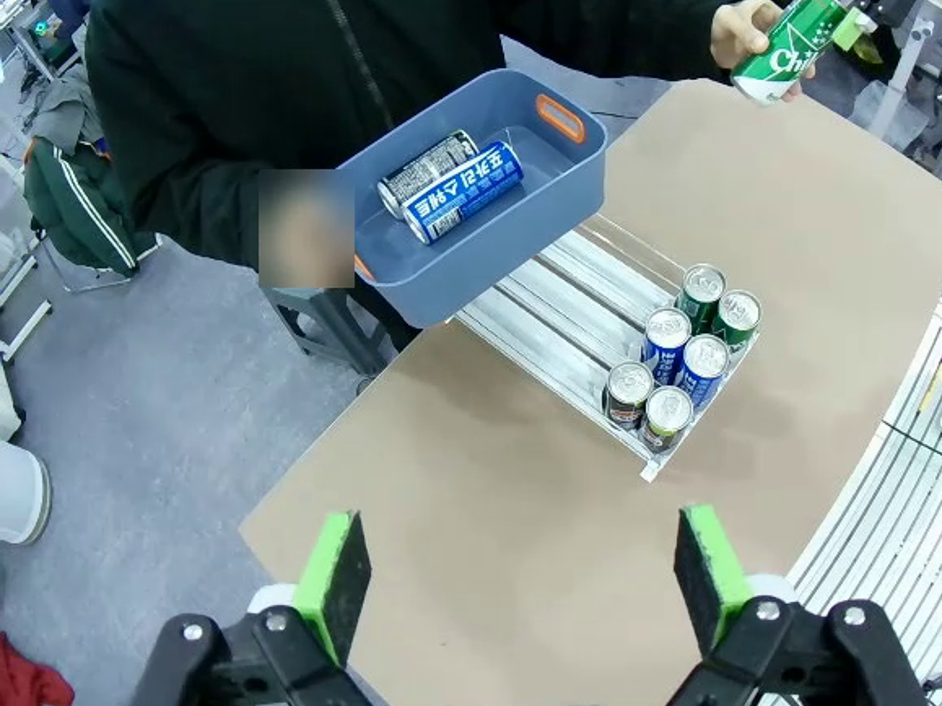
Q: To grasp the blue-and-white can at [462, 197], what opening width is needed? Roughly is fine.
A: Width-wise, the blue-and-white can at [462, 197] comes in at 53 mm.
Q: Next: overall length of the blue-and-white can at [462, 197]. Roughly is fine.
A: The maximum extent of the blue-and-white can at [462, 197] is roughly 135 mm.
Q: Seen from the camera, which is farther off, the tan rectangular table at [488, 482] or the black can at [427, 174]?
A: Given the tan rectangular table and the black can at [427, 174], the farther one from the lens is the tan rectangular table.
